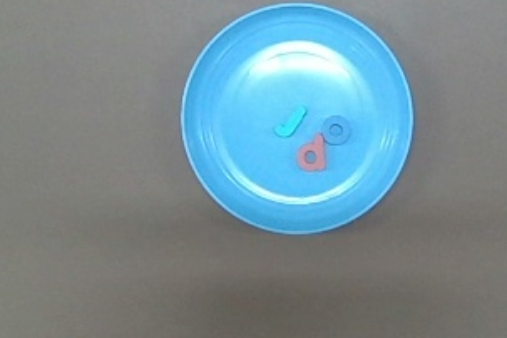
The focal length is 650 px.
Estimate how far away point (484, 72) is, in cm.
56.8
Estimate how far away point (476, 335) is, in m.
0.592
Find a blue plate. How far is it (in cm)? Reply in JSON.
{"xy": [298, 99], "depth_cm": 57.1}
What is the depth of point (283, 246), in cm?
58.9
